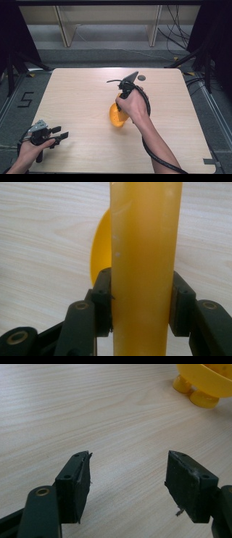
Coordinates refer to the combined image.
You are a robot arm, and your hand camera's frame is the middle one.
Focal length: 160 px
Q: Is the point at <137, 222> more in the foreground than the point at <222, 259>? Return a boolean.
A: true
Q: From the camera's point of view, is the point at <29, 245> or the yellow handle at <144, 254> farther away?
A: Out of the yellow handle at <144, 254> and the point at <29, 245>, the one further from the camera is the point at <29, 245>.
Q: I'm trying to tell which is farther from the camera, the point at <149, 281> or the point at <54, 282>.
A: Of the pair the point at <149, 281> and the point at <54, 282>, the one farther out is the point at <54, 282>.
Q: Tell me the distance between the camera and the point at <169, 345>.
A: From the lens, the point at <169, 345> is about 21.8 centimeters away.
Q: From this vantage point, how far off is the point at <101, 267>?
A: As far as I can tell, the point at <101, 267> is 18.4 centimeters from the camera.
